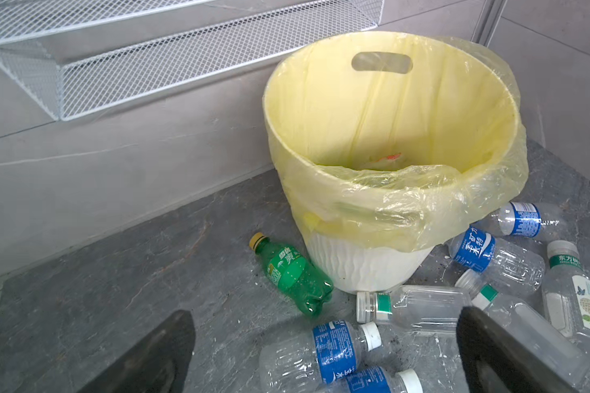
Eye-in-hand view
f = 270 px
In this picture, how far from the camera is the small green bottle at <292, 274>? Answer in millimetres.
416
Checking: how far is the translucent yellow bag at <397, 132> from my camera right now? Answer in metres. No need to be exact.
0.47
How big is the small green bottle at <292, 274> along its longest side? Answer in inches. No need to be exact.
6
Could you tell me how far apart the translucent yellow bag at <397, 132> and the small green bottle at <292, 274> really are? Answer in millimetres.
279
